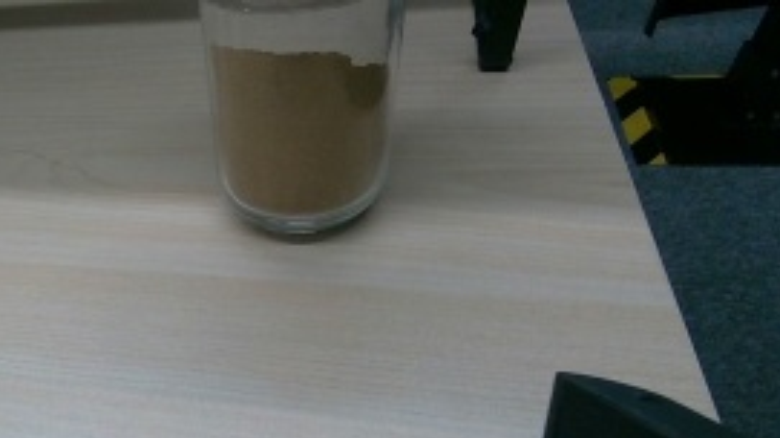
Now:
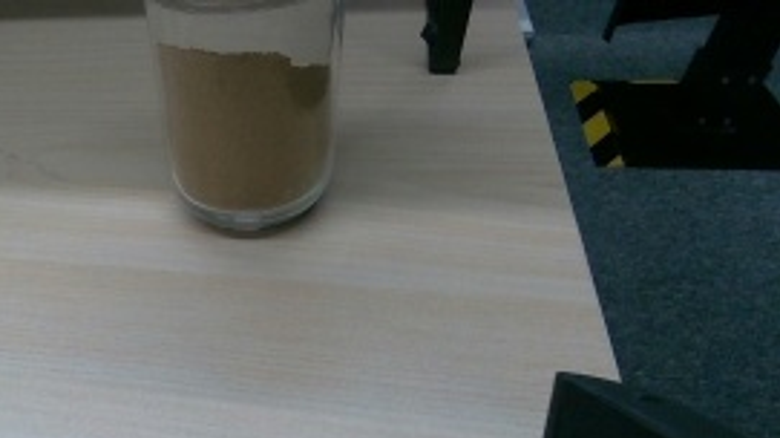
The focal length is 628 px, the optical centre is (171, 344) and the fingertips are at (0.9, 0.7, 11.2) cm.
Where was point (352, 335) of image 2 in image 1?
[414, 341]
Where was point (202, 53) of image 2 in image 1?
[258, 53]
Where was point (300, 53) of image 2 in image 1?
[360, 52]
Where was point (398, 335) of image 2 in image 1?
[463, 341]
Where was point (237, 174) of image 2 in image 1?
[290, 177]
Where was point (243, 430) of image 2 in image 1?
out of view
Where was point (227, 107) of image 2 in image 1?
[283, 108]
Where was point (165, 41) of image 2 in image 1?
[219, 43]
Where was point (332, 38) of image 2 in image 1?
[390, 37]
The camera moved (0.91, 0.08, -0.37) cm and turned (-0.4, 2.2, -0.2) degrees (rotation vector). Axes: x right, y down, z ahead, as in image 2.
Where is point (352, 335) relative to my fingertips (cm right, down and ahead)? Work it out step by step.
In image 1: (414, 341)
Lens distortion: small
Corrected for the turn = (414, 341) rotated by (0.4, -2.2, 0.2) degrees = (387, 337)
Parallax in x = 387 - 352 = 35 px
Pixels from centre = 387 - 171 = 216 px
Depth = (focal length * move right - pixels from centre * move ahead) / parallax = (628 * 0.91 - 216 * (-0.37)) / 35 = (571.48 - (-79.92)) / 35 = 651.4 / 35 = 18.6 cm
Right of the camera = (x - centre x) * depth / focal length = (352 - 171) * 18.6 / 628 = 5.4 cm
Down from the camera = (y - centre y) * depth / focal length = (335 - 344) * 18.6 / 628 = -0.3 cm
Offset = (right, down, depth) - fingertips = (5.4, -0.3, 18.6) - (0.9, 0.7, 11.2) = (4.5, -1.0, 7.4) cm
If I closed now, would that point be between the fingertips? no
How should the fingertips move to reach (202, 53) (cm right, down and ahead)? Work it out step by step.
In image 1: (258, 53)
Lens distortion: small
Corrected for the turn = (258, 53) rotated by (0.4, -2.2, 0.2) degrees = (235, 49)
Parallax in x = 235 - 202 = 33 px
Pixels from centre = 235 - 171 = 64 px
Depth = (focal length * move right - pixels from centre * move ahead) / parallax = (628 * 0.91 - 64 * (-0.37)) / 33 = (571.48 - (-23.68)) / 33 = 595.16 / 33 = 18.0 cm
Right of the camera = (x - centre x) * depth / focal length = (202 - 171) * 18.0 / 628 = 0.9 cm
Down from the camera = (y - centre y) * depth / focal length = (53 - 344) * 18.0 / 628 = -8.3 cm
Offset = (right, down, depth) - fingertips = (0.9, -8.3, 18.0) - (0.9, 0.7, 11.2) = (0.0, -9.0, 6.8) cm
If I closed now, would that point be between the fingertips? no
